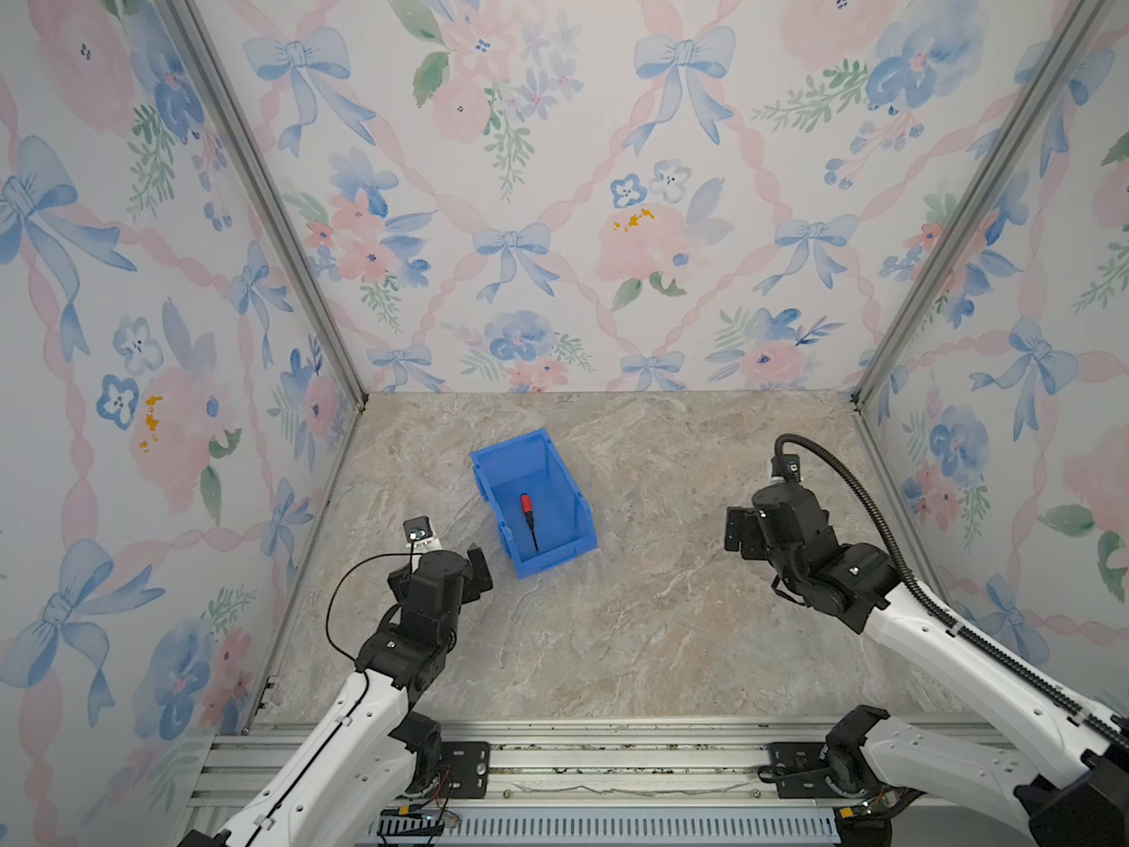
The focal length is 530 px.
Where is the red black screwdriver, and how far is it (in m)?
(527, 504), 1.023 m
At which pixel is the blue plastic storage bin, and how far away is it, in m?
(530, 463), 1.051 m
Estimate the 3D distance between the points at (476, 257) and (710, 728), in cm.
91.1
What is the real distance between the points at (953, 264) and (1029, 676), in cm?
80.1
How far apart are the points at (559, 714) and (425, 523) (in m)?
0.363
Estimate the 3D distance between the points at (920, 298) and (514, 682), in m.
1.025
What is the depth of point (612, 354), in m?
1.175
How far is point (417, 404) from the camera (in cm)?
121.3
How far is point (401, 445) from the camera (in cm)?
113.7
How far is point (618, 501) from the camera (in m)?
1.049
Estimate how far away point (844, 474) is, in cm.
52.7
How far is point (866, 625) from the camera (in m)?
0.533
